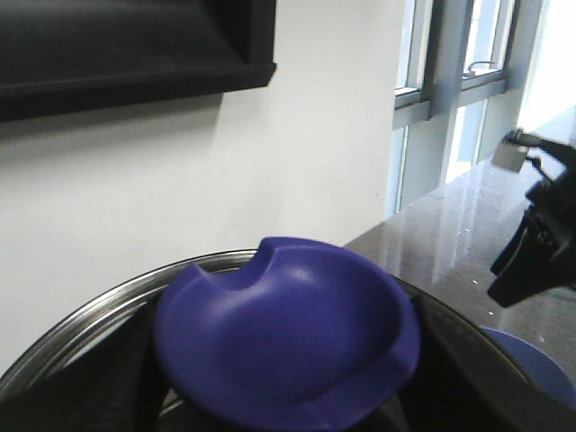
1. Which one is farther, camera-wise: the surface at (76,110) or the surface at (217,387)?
the surface at (76,110)
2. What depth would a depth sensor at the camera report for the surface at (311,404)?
approximately 9.0 centimeters
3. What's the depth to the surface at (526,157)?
approximately 37.9 centimeters
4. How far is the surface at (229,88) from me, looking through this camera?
approximately 40.3 centimeters
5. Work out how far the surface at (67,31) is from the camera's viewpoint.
approximately 30.6 centimeters
